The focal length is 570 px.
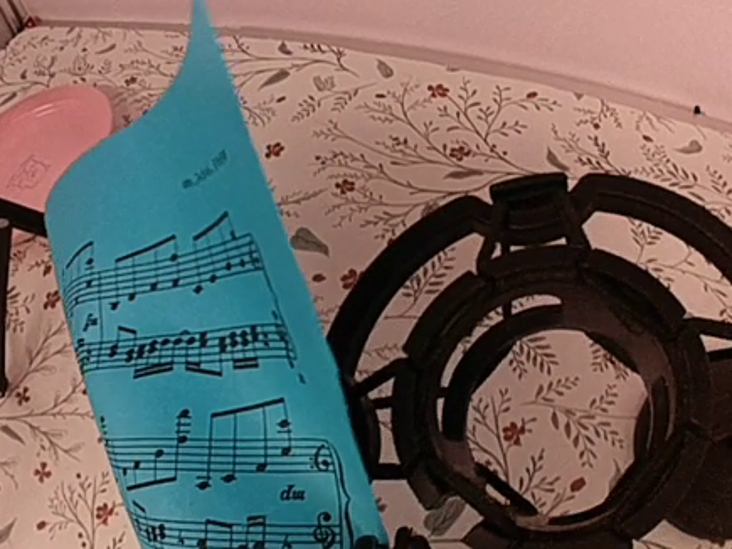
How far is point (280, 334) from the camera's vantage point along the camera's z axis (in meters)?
0.12

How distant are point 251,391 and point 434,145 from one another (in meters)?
0.35

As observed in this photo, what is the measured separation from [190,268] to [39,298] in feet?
1.16

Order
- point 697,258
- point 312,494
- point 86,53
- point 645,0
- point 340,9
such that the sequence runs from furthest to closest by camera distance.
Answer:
point 86,53
point 340,9
point 645,0
point 697,258
point 312,494

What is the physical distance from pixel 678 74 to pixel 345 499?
47.1cm

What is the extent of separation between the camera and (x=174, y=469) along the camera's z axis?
0.12 meters

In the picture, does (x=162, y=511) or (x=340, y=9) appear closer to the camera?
(x=162, y=511)

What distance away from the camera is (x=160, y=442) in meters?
0.12

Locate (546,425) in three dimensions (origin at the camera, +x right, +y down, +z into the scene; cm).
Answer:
(10.2, 8.6, 30.9)

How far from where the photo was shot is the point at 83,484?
318 mm

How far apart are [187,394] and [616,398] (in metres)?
0.27

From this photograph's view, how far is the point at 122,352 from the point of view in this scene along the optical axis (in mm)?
127

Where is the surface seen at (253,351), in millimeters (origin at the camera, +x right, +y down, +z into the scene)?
(-23, 16, 117)

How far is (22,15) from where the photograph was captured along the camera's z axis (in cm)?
68.6

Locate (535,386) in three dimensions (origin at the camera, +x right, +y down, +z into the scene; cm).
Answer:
(9.9, 6.6, 32.2)

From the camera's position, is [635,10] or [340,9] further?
[340,9]

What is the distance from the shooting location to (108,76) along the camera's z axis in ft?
1.79

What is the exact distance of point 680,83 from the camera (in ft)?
1.41

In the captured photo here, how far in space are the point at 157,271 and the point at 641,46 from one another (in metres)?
0.45

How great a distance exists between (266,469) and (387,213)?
0.30m

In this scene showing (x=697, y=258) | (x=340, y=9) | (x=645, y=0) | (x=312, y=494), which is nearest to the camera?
(x=312, y=494)

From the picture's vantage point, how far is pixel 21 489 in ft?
1.04
